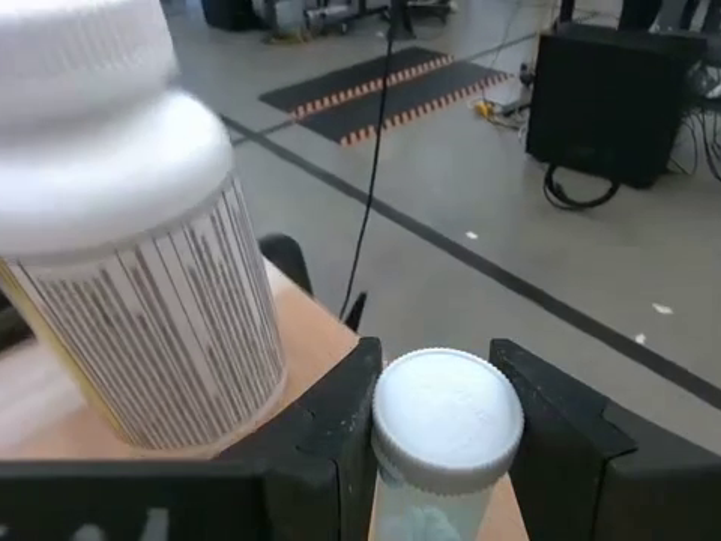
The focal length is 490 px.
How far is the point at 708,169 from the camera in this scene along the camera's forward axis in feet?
6.726

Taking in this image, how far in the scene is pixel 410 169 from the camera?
7.530 ft

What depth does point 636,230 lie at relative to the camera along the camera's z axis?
177.7 cm

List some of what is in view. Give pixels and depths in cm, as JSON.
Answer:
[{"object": "small white-capped bottle", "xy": [443, 414], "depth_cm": 8.1}, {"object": "large white bottle", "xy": [116, 271], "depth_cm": 11.8}, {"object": "white cap", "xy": [448, 484], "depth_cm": 7.5}]

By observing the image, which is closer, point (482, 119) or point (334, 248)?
point (334, 248)

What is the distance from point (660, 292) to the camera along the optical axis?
1534mm

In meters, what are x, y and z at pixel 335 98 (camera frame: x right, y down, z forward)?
(-0.147, -1.058, 3.027)

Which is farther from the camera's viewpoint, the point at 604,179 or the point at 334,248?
the point at 604,179

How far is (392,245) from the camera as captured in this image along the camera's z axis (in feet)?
6.129

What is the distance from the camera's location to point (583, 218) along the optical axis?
1.868 meters

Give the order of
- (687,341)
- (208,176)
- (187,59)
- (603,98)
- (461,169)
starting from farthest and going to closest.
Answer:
(187,59) > (461,169) > (603,98) > (687,341) > (208,176)

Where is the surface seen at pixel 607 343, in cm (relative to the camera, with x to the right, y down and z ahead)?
(73.8, 21.7, 140.2)

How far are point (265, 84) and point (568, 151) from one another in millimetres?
2091

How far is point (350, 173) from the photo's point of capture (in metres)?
2.314

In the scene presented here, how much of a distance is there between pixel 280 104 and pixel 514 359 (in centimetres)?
315.5

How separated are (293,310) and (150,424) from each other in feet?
0.257

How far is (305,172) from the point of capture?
235.9 centimetres

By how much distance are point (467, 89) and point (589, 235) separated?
1.541 metres
